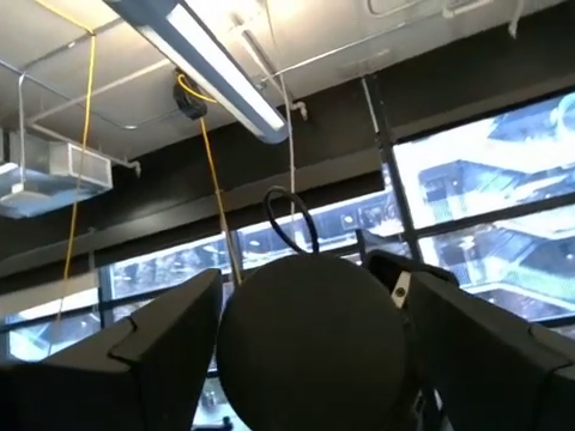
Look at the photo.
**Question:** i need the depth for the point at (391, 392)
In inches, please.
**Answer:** 3.4in.

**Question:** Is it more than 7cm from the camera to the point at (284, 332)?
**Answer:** Yes.

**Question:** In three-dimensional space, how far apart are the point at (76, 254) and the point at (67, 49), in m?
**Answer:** 2.284m.

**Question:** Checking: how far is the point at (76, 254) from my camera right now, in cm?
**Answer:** 395.8cm.

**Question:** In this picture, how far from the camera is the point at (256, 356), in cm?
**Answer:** 9.1cm.

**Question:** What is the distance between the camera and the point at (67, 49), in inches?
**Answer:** 94.3in.

